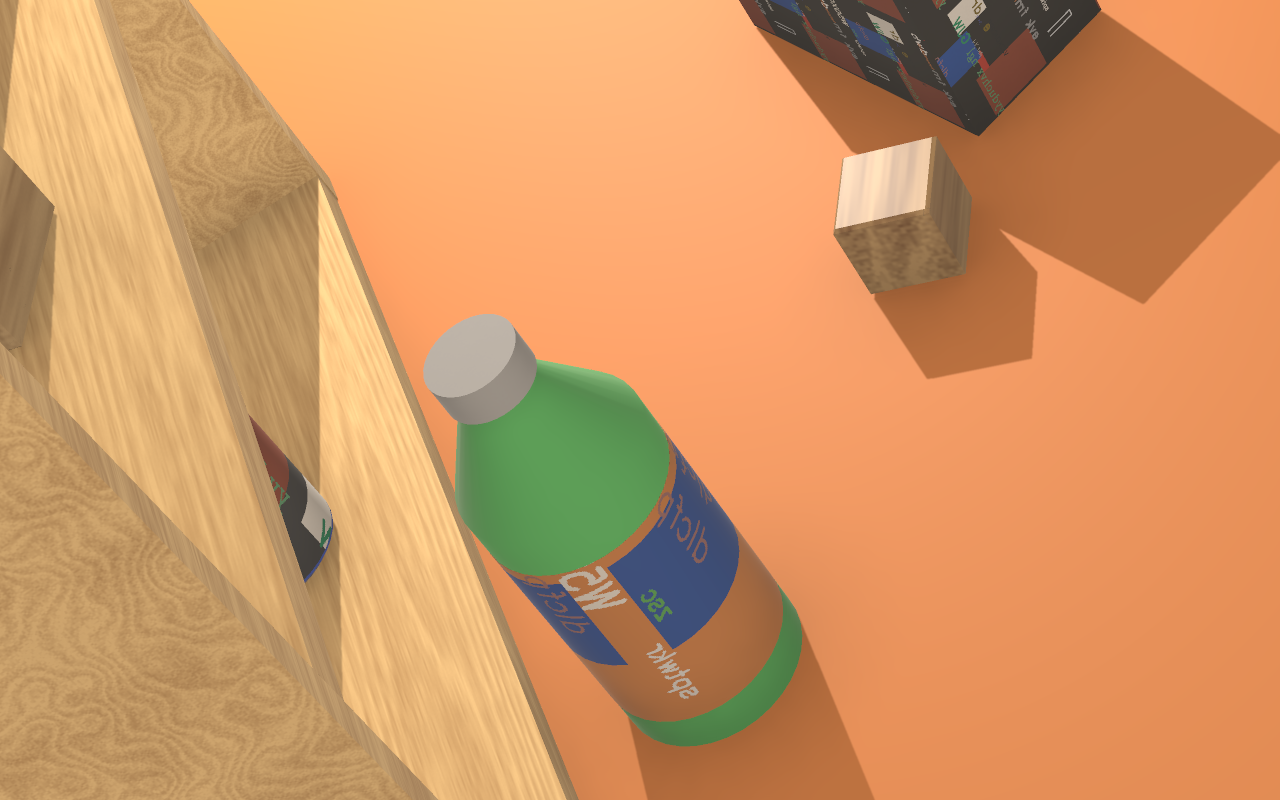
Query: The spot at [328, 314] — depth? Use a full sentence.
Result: The spot at [328, 314] appears at a camera distance of 45.5 inches.
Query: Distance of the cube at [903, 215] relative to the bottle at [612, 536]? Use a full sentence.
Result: The cube at [903, 215] lies at a distance from the bottle at [612, 536] of about 7.4 inches.
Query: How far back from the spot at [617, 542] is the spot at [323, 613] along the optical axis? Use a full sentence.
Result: The additional distance from the camera to the spot at [323, 613], beyond the spot at [617, 542], is 6.4 inches.
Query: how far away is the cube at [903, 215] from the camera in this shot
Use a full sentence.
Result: The cube at [903, 215] has a depth from the camera of 40.1 inches.
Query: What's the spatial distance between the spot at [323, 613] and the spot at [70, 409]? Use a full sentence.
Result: A string stretched from the spot at [323, 613] to the spot at [70, 409] would measure 8.3 inches.
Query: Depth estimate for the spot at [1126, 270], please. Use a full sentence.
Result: Measured from the camera, the spot at [1126, 270] is 39.6 inches away.
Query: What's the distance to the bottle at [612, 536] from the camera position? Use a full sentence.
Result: Relative to the camera, the bottle at [612, 536] sits at a depth of 35.1 inches.
